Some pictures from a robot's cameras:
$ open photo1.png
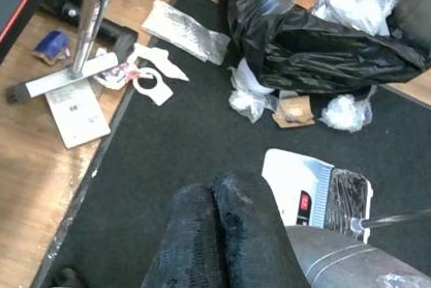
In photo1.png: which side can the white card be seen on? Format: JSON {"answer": "left"}
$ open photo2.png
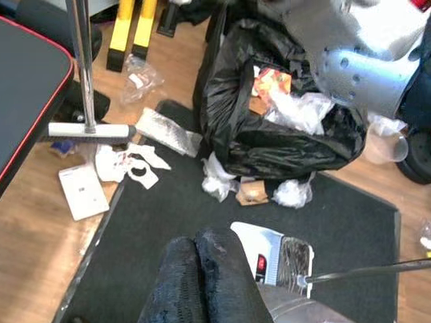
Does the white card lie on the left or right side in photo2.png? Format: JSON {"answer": "left"}
